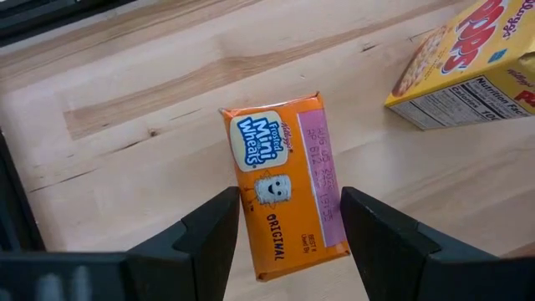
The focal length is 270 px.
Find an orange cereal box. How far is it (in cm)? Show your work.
Pixel: (277, 132)
Edge pixels: (271, 106), (306, 267)
Apparent size = √((306 − 271)² + (267 − 106)²) = 165 px
Actual size ≈ 6.5 cm
Depth = focal length × actual size ÷ apparent size = 270 × 6.5 ÷ 165 = 10.6 cm
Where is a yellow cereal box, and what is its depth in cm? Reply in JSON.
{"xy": [465, 84], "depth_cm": 15.2}
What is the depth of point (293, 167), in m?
0.106
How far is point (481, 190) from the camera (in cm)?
23.9
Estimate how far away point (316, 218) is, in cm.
10.6
